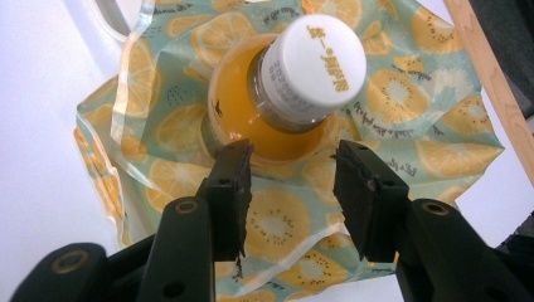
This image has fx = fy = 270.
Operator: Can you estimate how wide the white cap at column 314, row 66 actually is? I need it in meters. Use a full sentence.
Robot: In reality, the white cap at column 314, row 66 is 0.033 m wide.
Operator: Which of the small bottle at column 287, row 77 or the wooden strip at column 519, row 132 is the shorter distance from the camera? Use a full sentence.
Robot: Of the small bottle at column 287, row 77 and the wooden strip at column 519, row 132, the one in front from the camera's view is the small bottle.
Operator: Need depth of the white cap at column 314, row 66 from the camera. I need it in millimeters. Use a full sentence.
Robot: The white cap at column 314, row 66 is at a depth of 79 mm.
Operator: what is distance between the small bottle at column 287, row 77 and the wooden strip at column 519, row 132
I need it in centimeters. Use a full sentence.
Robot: The 3D distance between the small bottle at column 287, row 77 and the wooden strip at column 519, row 132 comes to 44.4 cm.
